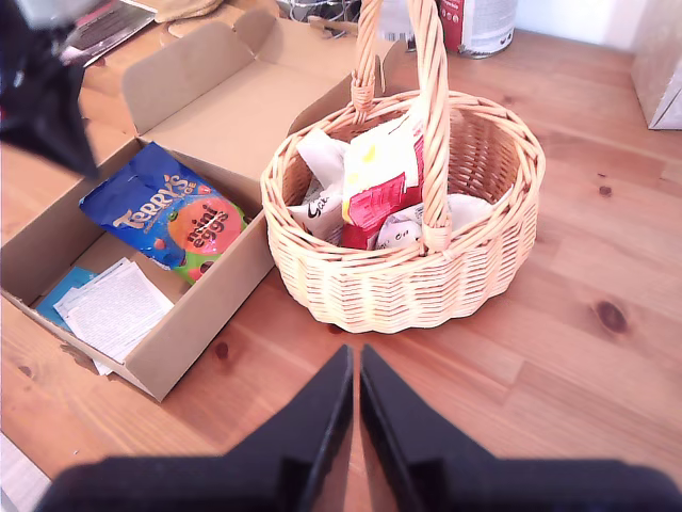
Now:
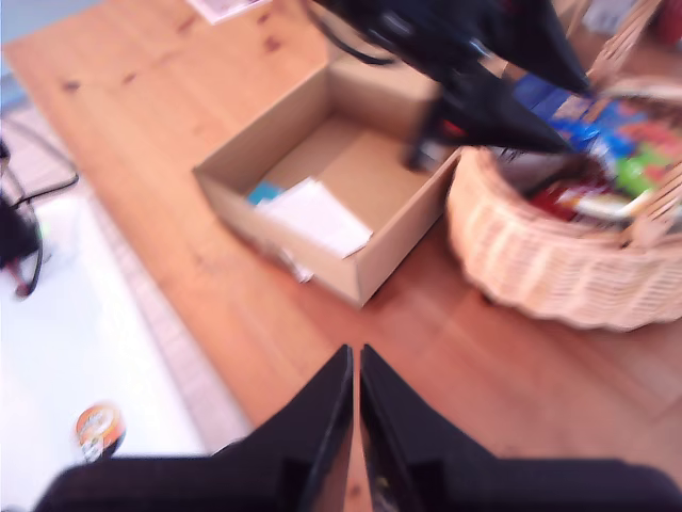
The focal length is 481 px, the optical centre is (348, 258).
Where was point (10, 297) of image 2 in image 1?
out of view
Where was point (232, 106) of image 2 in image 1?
[46, 192]
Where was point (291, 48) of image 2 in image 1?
[102, 121]
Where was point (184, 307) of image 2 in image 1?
[17, 428]
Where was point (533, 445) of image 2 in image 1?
hidden
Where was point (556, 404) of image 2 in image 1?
hidden
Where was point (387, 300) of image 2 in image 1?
[236, 357]
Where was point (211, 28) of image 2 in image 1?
hidden
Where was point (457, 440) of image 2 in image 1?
on the gripper
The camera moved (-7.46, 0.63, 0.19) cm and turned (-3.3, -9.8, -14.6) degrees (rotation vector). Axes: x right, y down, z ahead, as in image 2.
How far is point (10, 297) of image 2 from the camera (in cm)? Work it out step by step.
Same point in image 1: out of view, so can't triangulate
Estimated depth ≈ 47.2 cm
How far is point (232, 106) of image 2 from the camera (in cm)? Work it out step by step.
Same point in image 1: (46, 192)
Lens distortion: small
With the camera's turn undone = (46, 192) rotated by (3.3, 9.8, 14.6) degrees = (174, 111)
Shift in x = 174 - 232 = -58 px
Pixels from centre = 174 - 348 = -174 px
Depth = (focal length * move right - pixels from centre * move ahead) / shift = (481 * (-7.46) - (-174) * 0.19) / (-58) = (-3588.26 - (-33.06)) / (-58) = -3555.2 / (-58) = 61.3 cm
